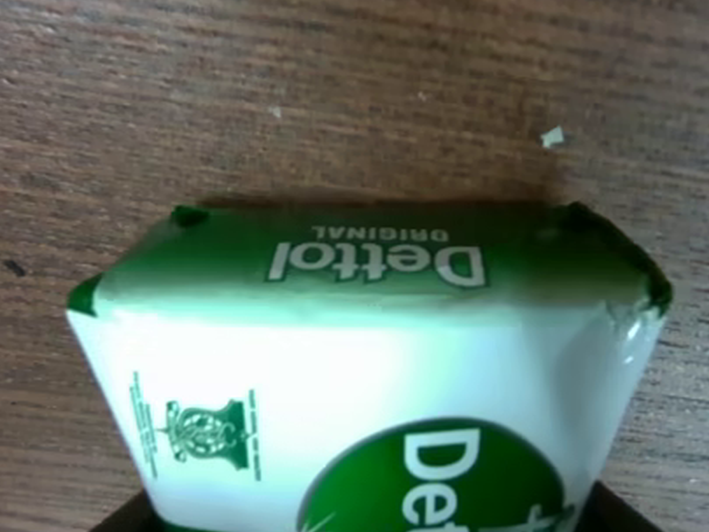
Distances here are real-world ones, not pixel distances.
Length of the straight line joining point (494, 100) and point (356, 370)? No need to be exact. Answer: Approximately 4 centimetres.
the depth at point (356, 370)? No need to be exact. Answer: Approximately 5 centimetres.
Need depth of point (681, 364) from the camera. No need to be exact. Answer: Approximately 8 centimetres.
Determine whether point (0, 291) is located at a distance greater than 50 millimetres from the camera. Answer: Yes.
